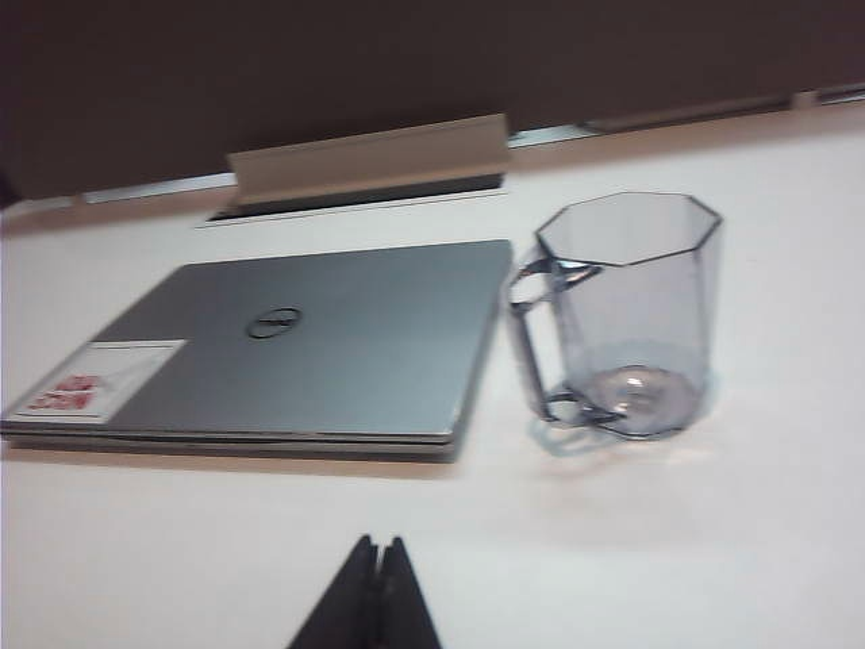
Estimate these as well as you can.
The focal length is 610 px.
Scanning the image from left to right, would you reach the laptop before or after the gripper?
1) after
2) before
2
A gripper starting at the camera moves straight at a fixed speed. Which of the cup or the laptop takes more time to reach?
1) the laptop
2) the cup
1
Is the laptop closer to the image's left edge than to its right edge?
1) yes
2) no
1
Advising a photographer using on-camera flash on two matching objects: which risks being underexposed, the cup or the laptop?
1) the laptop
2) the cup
1
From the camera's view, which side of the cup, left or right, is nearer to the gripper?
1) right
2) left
2
